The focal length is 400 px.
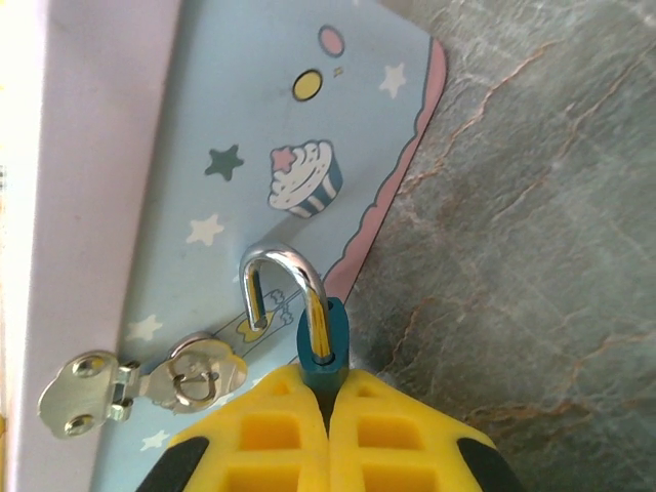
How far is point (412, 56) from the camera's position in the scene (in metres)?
0.080

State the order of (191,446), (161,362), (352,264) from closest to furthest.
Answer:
1. (191,446)
2. (161,362)
3. (352,264)

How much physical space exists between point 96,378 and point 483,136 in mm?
91

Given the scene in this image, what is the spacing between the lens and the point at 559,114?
0.072 metres

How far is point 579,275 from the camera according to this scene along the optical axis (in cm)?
6.9

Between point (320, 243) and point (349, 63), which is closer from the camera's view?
point (349, 63)

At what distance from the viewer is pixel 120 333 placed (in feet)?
0.247

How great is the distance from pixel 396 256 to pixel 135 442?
0.076 meters

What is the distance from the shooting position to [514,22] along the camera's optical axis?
7.8cm

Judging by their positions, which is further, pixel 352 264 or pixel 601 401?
pixel 352 264

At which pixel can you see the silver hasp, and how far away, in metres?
(196, 374), 0.090 metres

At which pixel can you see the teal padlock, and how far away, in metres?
[325,343], 0.082 metres

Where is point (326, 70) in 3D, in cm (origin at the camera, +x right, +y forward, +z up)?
(-0.1, 7.0, 3.0)

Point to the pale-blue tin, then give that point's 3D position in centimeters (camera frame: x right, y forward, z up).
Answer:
(257, 103), at (-1.2, 6.6, 2.3)

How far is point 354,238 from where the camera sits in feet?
0.329

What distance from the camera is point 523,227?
76 millimetres

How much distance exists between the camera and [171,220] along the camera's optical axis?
6.8 centimetres

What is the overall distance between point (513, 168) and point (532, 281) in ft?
0.073

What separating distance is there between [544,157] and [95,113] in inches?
2.91

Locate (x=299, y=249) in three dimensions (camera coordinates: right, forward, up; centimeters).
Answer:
(-0.7, 9.0, -0.2)
